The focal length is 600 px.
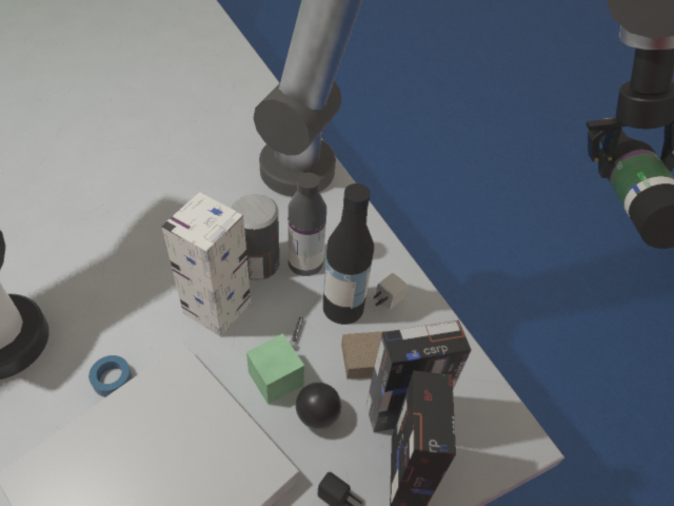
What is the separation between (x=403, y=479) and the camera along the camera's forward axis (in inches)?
24.31

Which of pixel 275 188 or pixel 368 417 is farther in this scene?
pixel 275 188

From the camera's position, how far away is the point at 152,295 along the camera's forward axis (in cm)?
85.4

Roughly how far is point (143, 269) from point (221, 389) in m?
0.26

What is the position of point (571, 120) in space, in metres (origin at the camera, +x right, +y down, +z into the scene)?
(1.046, -0.592, 2.732)

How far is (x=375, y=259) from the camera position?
0.92m

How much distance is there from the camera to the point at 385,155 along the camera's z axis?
2.51m

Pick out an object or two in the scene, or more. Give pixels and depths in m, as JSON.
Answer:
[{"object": "can", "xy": [260, 234], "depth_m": 0.802}, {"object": "charger", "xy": [391, 291], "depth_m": 0.840}, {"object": "bottle", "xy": [652, 195], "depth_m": 0.669}]

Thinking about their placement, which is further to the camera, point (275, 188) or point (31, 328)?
point (275, 188)

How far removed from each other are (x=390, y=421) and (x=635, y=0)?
0.52 m

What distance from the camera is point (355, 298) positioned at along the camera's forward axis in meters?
0.80

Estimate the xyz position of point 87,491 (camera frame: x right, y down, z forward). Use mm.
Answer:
(-275, 263, 645)

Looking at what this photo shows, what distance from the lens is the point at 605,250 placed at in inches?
88.30

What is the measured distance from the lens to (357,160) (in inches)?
97.62

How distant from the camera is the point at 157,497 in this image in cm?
64.7

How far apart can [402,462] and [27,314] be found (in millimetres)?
525

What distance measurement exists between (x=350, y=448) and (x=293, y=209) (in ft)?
1.03

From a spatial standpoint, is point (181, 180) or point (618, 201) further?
point (618, 201)
